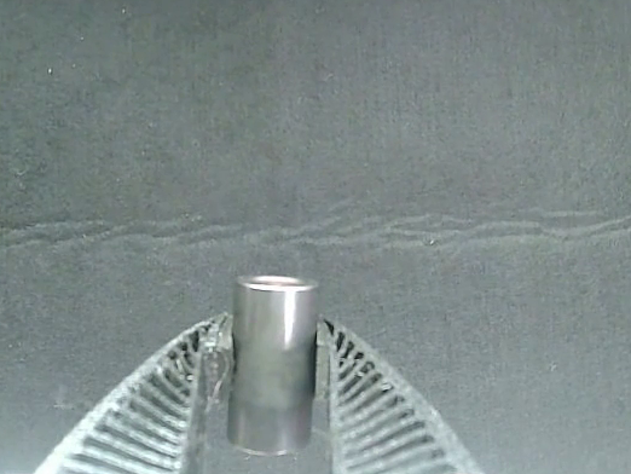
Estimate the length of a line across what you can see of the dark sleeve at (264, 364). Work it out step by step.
Real size ≈ 1.9 cm
Edge pixels: (235, 363), (316, 366)
Size in the image = sqrt((316 - 235)^2 + (366 - 363)^2) = 81 px
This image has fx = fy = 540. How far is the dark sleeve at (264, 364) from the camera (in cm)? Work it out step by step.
Distance = focal length * real size / size in the image = 540 * 1.9 / 81 = 12.7 cm
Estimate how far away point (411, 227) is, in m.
0.30
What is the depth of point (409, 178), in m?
0.30
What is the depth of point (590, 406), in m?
0.30
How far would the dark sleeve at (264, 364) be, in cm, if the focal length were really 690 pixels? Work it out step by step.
Distance = focal length * real size / size in the image = 690 * 1.9 / 81 = 16.2 cm
